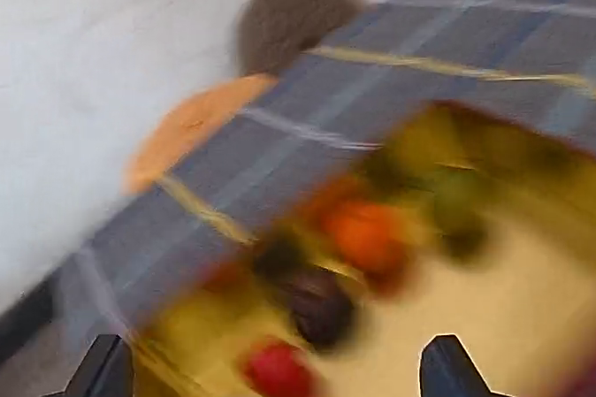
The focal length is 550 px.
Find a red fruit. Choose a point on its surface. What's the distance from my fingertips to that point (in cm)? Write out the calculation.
Where the fingertips would meet: pixel (278, 352), depth ≈ 12.9 cm
Red fruit: pixel (276, 370), depth ≈ 25.6 cm
Forward = object depth - fingertip depth = 25.6 - 12.9 = 12.7 cm
Right of the fingertips ≈ 0.0 cm
Down from the fingertips ≈ 4.5 cm
Distance = √(forward² + right² + down²) = √(12.7² + 0.0² + 4.5²) = 13.5 cm
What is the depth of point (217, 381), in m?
0.300
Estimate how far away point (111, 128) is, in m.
1.655
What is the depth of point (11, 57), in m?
1.439
